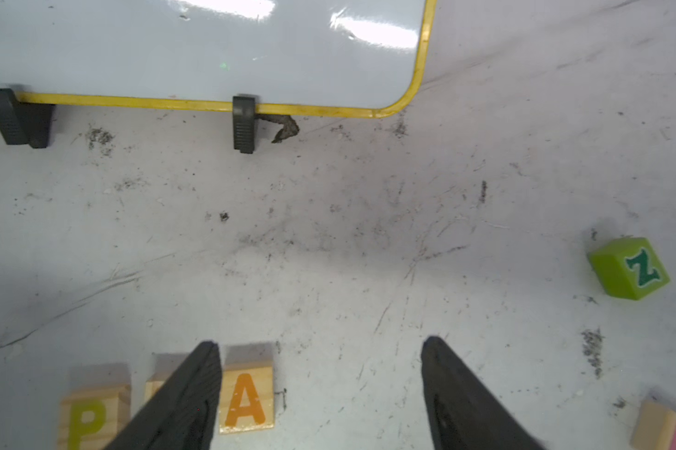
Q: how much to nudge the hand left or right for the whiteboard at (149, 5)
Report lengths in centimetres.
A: 9.4 centimetres left
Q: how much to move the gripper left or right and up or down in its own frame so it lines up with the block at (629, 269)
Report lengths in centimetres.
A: 20.0 centimetres right, 5.0 centimetres down
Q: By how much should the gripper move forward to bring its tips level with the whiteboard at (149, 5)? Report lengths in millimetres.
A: 128 millimetres
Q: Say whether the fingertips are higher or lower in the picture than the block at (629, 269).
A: lower
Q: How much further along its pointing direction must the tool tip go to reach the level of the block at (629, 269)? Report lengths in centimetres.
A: 9.4 centimetres
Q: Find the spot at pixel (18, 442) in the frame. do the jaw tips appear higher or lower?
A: higher
